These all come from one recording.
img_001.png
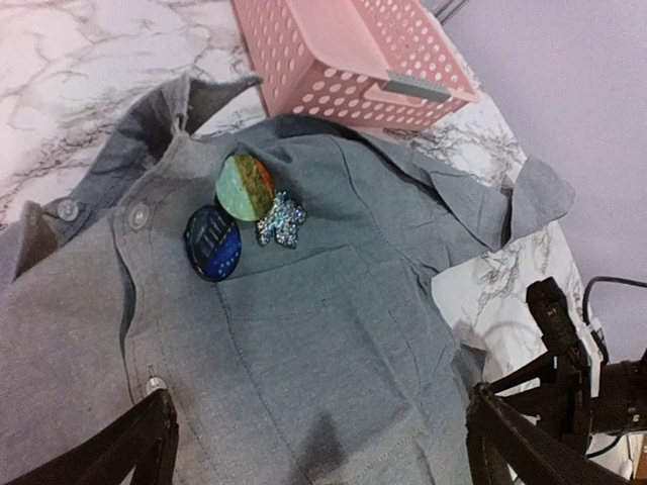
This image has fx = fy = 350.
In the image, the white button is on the left.
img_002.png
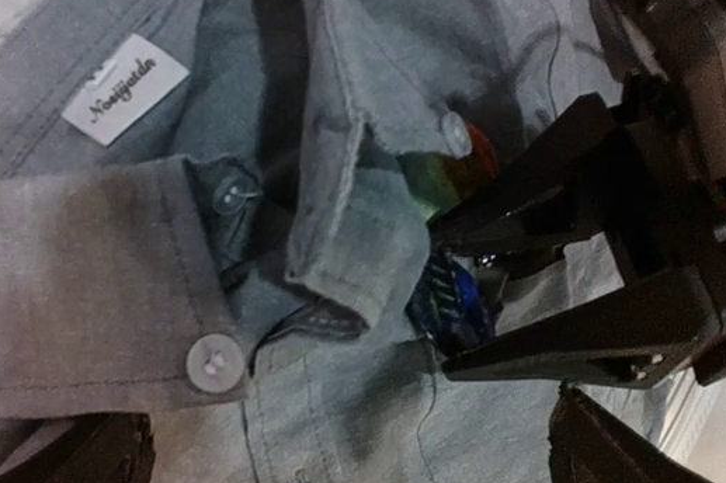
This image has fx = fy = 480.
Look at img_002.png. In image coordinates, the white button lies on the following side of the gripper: left.
